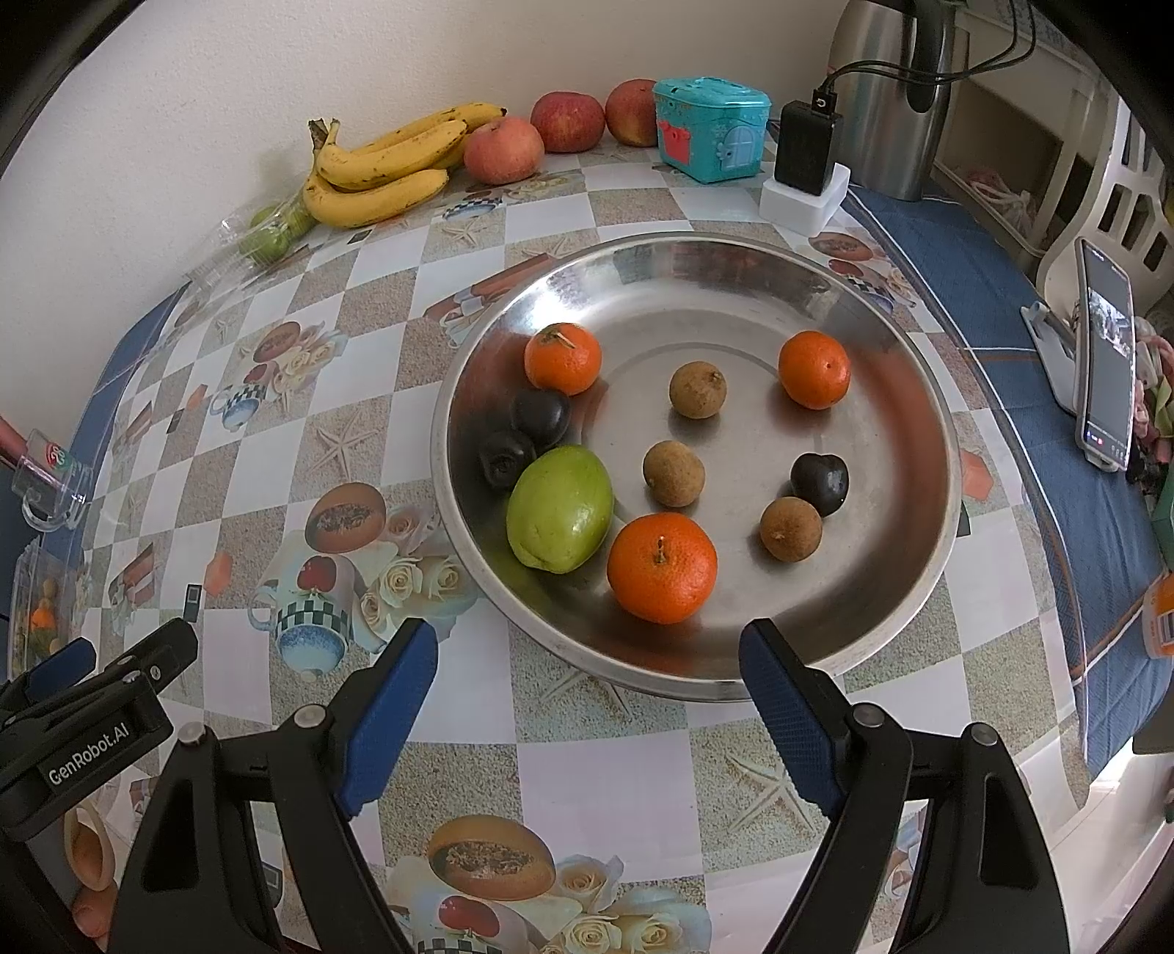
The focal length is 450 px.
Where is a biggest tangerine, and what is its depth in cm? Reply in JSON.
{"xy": [662, 567], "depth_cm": 14.7}
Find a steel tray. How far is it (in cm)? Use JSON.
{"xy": [918, 412], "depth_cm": 16.6}
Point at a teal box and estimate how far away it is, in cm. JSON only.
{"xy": [710, 129], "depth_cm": 24.6}
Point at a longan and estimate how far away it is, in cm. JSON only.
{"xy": [791, 529], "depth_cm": 15.7}
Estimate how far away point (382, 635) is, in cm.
18.1
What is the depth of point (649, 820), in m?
0.14
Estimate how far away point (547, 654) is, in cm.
17.1
